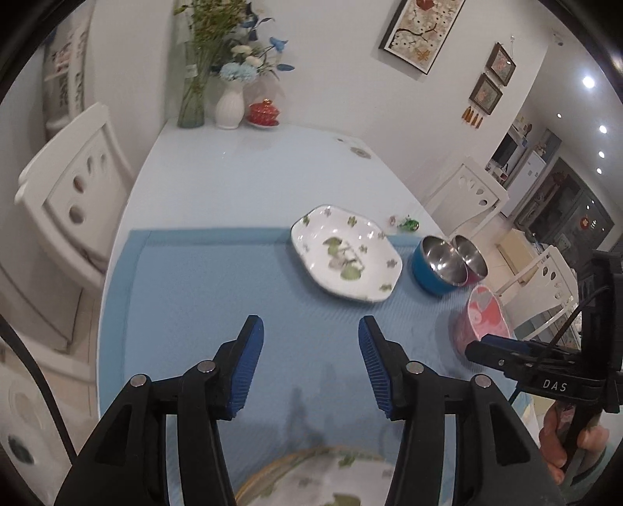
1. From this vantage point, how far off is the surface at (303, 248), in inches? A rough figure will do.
14in
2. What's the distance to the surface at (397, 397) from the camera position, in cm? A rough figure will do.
6cm
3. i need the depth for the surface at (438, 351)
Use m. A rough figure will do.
0.32m
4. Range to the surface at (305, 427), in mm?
207mm
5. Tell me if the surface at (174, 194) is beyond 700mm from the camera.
no
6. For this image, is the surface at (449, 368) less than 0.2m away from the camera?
no
